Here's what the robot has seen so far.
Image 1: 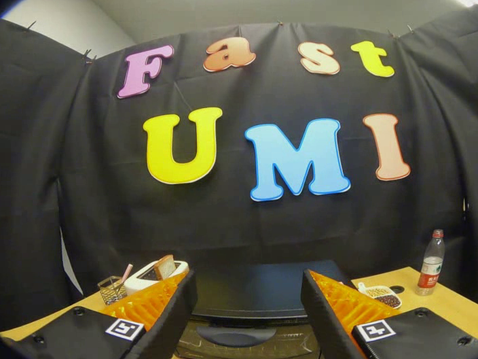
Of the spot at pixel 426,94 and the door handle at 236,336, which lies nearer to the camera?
I'd say the door handle at 236,336.
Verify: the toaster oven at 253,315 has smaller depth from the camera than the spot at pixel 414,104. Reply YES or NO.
YES
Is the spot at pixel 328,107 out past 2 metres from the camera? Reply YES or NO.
NO
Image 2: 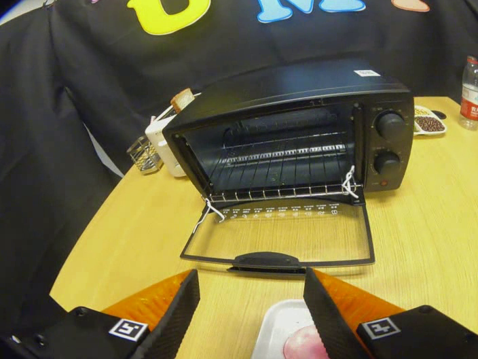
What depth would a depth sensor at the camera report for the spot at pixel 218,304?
That's 0.259 metres.
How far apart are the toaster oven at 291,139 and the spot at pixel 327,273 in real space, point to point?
It comes to 0.321 metres.
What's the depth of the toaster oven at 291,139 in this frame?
That's 0.462 metres.
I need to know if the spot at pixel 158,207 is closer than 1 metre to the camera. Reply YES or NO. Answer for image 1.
YES
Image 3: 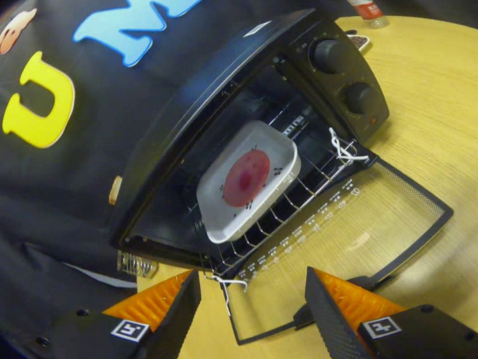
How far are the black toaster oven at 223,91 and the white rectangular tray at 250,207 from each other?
They're about 0.133 metres apart.
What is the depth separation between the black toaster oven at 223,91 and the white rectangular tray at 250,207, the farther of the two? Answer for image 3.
Approximately 0.077 metres.
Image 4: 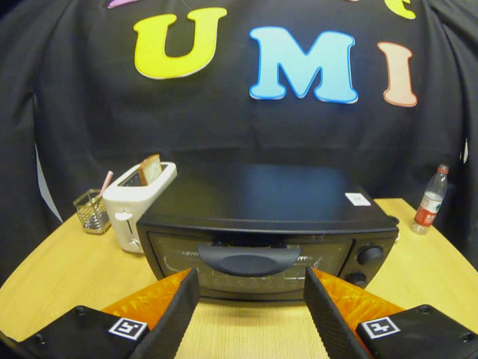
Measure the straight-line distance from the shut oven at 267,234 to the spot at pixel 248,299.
Looks like 0.146 metres.
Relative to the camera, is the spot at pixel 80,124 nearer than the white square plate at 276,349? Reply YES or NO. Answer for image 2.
NO
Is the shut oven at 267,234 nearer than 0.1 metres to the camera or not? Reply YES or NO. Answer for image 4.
NO
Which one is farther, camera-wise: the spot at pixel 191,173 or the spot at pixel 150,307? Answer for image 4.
The spot at pixel 191,173.
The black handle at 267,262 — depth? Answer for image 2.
0.247 metres.
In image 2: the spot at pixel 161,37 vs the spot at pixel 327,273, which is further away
The spot at pixel 161,37 is further away.
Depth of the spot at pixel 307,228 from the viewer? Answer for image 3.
Maybe 0.246 metres.
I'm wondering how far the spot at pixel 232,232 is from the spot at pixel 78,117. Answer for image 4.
About 0.834 metres apart.
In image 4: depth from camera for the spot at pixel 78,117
Around 0.670 metres.
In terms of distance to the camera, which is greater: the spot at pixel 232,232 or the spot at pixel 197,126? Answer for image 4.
The spot at pixel 197,126 is the farther one.
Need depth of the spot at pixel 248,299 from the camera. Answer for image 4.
Its depth is about 0.282 metres.
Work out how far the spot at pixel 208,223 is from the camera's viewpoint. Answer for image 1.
It's 0.747 metres away.
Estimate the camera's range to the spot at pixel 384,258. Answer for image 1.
0.657 metres or so.
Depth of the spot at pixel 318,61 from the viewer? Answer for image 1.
Depth: 0.862 metres.
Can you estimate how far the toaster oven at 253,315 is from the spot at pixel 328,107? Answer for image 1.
My estimate is 0.837 metres.
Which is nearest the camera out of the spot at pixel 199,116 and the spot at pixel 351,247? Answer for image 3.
The spot at pixel 199,116 sits closer.
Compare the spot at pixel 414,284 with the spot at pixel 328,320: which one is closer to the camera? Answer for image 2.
The spot at pixel 328,320 is closest.
